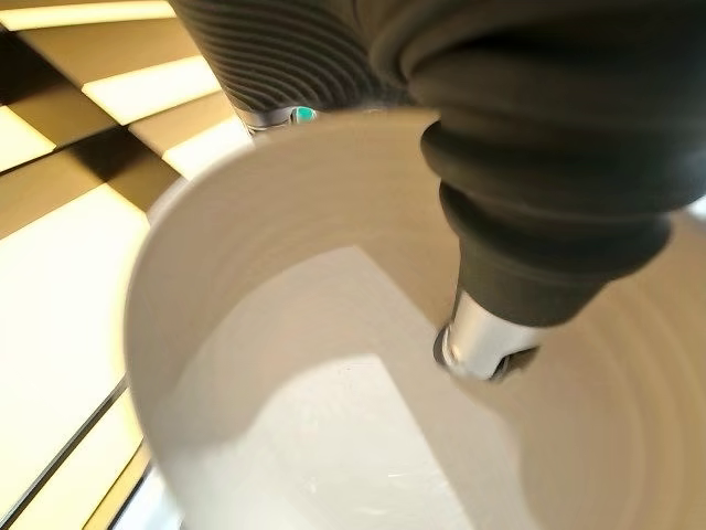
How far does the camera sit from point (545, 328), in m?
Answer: 0.094 metres, roughly.
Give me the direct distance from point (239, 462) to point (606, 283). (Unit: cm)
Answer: ~16.4 centimetres
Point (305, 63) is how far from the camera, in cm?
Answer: Close to 7.6 centimetres.
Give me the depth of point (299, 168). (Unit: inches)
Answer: Approximately 4.8 inches.
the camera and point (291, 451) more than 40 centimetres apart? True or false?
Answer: false
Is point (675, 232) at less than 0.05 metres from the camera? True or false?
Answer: false
